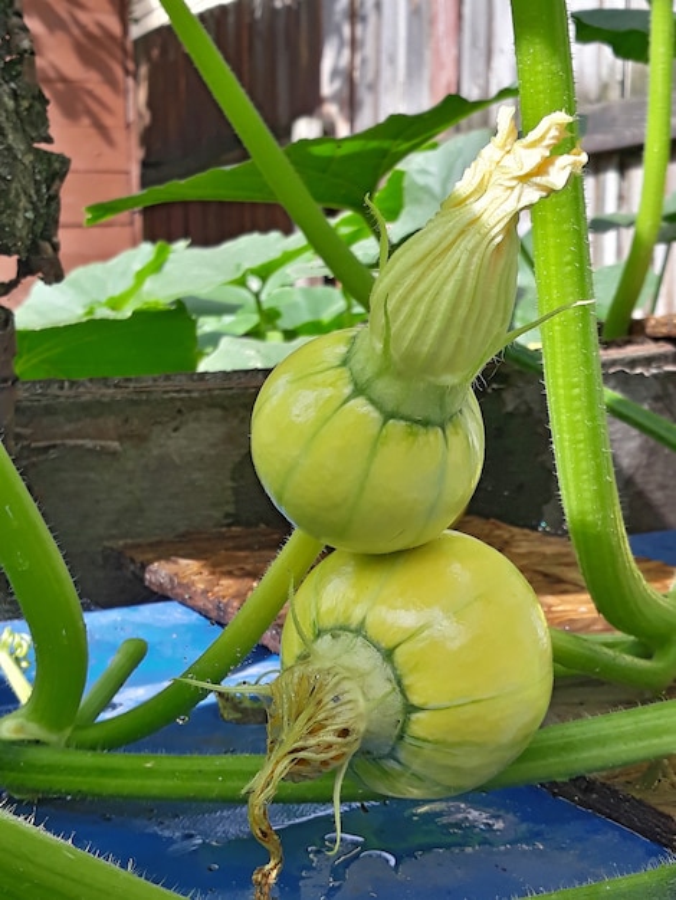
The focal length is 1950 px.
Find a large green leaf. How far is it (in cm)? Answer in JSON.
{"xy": [317, 163], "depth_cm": 95.1}
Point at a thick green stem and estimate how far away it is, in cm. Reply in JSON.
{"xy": [213, 654], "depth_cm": 59.8}
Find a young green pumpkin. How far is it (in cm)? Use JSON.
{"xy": [407, 368], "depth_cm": 48.7}
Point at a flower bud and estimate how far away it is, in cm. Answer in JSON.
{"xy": [466, 260], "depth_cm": 46.8}
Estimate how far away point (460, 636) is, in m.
0.498
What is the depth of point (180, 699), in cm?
60.8
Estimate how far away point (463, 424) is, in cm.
50.4
